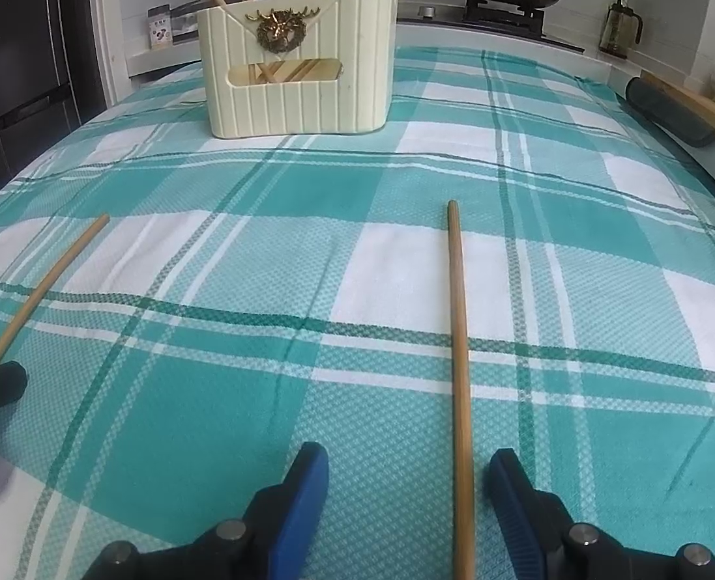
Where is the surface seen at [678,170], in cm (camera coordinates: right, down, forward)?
(33.6, -14.7, 31.7)

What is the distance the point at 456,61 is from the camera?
58.0 centimetres

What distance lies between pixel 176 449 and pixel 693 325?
24.1 centimetres

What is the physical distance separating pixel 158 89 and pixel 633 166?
27.27 inches

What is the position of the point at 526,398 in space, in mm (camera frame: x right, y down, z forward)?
(60, 38, 131)

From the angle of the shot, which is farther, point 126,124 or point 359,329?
point 126,124

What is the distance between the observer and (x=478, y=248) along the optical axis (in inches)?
7.71

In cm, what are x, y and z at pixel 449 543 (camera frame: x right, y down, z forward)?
(2.5, 7.2, 9.5)

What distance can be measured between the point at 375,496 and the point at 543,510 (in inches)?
2.03

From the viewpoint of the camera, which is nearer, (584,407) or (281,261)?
(584,407)

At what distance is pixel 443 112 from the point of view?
0.36 m

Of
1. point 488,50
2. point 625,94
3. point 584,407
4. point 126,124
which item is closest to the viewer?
point 584,407

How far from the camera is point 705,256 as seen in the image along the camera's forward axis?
0.20 m

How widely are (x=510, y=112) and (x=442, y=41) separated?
0.36m

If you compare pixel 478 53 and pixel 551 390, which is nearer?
pixel 551 390

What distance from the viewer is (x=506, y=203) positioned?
0.23 meters

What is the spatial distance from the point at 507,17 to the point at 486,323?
0.92 meters

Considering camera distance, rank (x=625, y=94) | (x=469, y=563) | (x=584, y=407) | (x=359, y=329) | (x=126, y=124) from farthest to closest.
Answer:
(x=625, y=94), (x=126, y=124), (x=359, y=329), (x=584, y=407), (x=469, y=563)

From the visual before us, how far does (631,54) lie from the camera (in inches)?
31.43

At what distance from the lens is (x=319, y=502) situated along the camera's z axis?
0.321 feet

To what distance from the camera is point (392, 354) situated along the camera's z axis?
148mm

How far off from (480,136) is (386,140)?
0.08 metres

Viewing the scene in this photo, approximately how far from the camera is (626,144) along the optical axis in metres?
0.35
